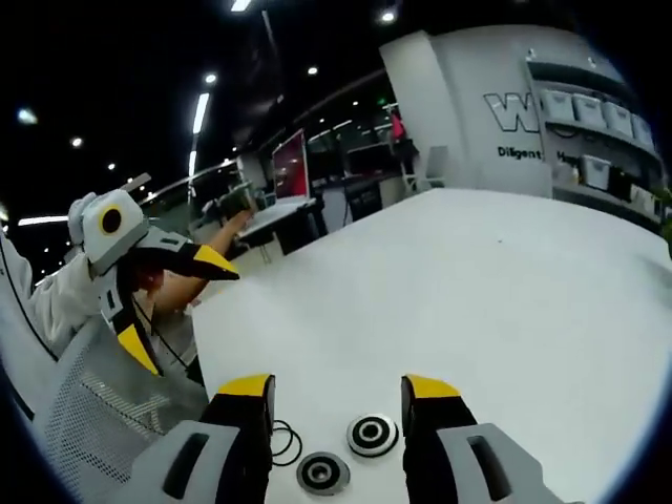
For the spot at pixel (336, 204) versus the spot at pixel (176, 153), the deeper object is the spot at pixel (176, 153).
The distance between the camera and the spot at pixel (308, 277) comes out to 18.5 in.
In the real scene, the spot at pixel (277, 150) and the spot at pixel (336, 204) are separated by 56.7 in, point to point.
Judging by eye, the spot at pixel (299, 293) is 16.4 in from the camera.
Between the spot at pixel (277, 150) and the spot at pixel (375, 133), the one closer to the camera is the spot at pixel (277, 150).
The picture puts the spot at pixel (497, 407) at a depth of 5.3 in.
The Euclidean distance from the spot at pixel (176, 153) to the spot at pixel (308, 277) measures 182.6 in.
